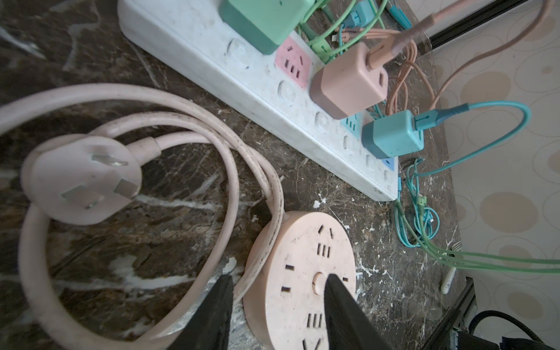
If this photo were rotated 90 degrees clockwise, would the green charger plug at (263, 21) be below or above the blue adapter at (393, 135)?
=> Above.
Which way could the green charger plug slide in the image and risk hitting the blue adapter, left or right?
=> Right.
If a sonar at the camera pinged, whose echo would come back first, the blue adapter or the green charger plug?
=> The green charger plug.
